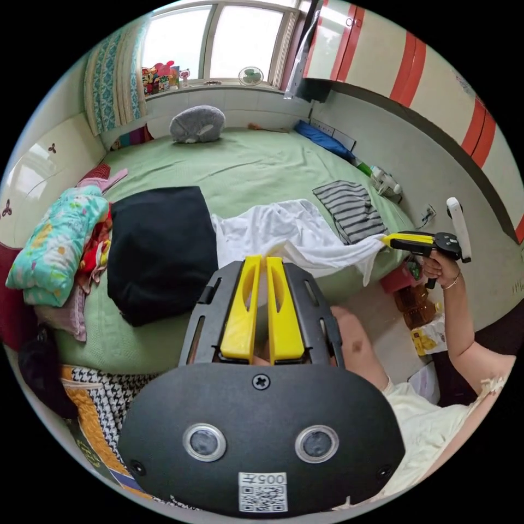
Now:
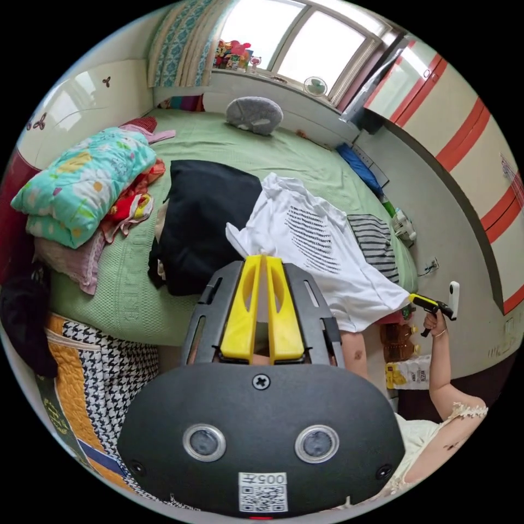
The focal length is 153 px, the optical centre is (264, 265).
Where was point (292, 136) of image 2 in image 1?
[244, 132]
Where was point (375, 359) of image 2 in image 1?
[398, 330]
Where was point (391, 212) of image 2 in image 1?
[367, 172]
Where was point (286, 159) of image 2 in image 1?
[237, 156]
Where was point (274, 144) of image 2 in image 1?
[224, 146]
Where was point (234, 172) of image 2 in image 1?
[168, 191]
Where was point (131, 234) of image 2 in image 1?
[102, 280]
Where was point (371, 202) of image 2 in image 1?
[342, 168]
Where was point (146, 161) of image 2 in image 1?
[98, 211]
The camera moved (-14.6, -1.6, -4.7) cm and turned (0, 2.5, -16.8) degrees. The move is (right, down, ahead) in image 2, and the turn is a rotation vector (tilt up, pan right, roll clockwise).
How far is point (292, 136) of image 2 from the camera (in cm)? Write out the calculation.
Same point in image 1: (244, 132)
Lens distortion: too large to triangulate
Depth ≈ 119.7 cm
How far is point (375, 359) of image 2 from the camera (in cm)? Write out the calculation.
Same point in image 1: (398, 330)
Lens distortion: too large to triangulate
Depth ≈ 104.5 cm
